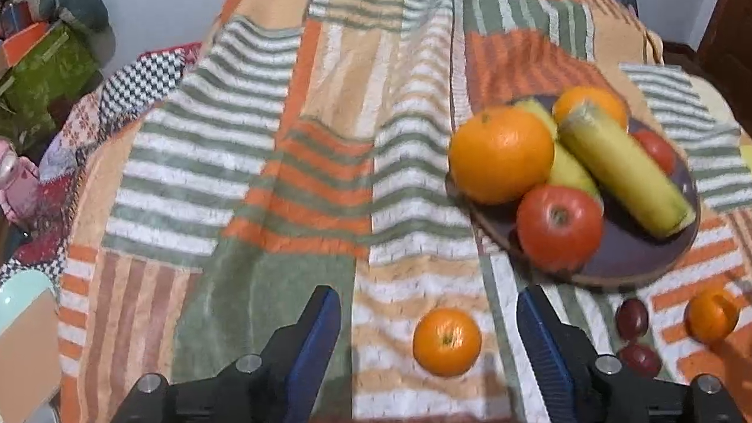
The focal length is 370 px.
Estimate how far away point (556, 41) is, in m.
0.411
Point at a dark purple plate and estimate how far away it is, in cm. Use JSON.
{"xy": [631, 260], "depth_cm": 21.1}
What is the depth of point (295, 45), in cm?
35.4
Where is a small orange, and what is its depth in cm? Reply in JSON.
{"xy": [446, 341], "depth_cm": 16.2}
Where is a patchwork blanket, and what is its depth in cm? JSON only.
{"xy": [310, 149], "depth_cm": 25.7}
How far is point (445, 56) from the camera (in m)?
0.343
